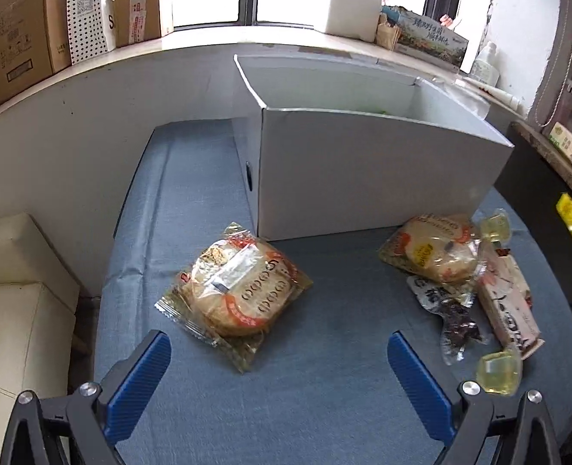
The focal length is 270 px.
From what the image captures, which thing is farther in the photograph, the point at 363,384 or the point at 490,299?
the point at 490,299

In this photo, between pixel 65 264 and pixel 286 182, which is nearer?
pixel 286 182

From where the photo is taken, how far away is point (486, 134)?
244mm

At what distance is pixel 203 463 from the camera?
108mm

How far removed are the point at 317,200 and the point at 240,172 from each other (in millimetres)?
126

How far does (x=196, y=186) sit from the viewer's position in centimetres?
27.5

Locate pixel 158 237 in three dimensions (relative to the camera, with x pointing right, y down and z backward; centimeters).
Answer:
(-11.6, 0.3, -22.3)

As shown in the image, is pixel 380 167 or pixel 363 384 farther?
pixel 380 167

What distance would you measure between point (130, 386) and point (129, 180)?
0.481 meters

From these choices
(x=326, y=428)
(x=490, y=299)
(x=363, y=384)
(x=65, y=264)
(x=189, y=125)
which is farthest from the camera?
(x=65, y=264)

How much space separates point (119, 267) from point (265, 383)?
157 millimetres

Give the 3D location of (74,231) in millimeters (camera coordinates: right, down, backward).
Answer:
(-513, -15, -490)

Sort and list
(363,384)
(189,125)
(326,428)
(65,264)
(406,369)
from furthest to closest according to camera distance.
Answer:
(65,264), (189,125), (363,384), (326,428), (406,369)

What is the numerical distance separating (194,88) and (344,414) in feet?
1.477

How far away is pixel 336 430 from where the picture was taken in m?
0.132

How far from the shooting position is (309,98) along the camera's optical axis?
335mm

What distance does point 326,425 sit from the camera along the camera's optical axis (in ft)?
0.441

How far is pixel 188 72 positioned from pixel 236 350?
389 millimetres

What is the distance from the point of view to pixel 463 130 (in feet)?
0.920

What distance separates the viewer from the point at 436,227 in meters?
0.222

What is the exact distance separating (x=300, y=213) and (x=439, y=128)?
137 millimetres

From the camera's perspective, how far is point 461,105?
0.272m

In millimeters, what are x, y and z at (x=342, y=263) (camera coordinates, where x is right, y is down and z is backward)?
(49, 27, -224)
